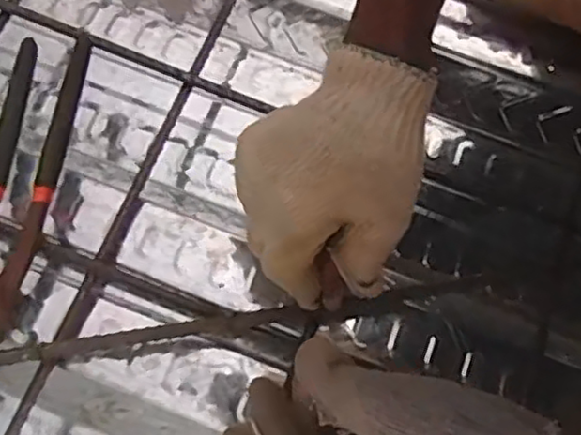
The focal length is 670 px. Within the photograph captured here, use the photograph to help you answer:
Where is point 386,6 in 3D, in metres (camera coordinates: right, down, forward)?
(0.055, -0.121, 0.382)

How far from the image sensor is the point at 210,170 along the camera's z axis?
0.536 meters

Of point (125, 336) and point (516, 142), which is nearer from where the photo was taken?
point (125, 336)

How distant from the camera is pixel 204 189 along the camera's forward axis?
0.532 metres

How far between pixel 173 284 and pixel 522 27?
343mm

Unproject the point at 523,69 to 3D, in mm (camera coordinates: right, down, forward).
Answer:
(189, -120, 545)

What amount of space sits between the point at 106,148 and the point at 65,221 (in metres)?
0.097

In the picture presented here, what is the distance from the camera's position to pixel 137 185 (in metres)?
0.460

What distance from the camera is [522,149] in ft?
1.820

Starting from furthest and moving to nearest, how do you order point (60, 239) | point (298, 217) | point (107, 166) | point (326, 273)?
1. point (107, 166)
2. point (60, 239)
3. point (326, 273)
4. point (298, 217)

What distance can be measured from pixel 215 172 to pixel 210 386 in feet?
0.582

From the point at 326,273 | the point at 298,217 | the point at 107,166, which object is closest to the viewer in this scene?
the point at 298,217

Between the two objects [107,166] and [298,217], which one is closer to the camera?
[298,217]

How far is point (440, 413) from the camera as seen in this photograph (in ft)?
1.051

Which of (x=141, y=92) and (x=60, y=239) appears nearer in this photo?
(x=60, y=239)

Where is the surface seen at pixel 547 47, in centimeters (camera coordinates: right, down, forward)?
(20.7, -13.7, 54.1)

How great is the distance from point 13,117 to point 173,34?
17.5 centimetres

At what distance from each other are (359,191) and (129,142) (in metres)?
0.245

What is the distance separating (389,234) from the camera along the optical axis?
392 millimetres

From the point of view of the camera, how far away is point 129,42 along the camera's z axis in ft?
1.838

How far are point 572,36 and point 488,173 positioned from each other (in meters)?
0.126

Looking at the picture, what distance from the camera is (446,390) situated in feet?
1.091

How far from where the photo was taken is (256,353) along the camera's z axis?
17.68 inches
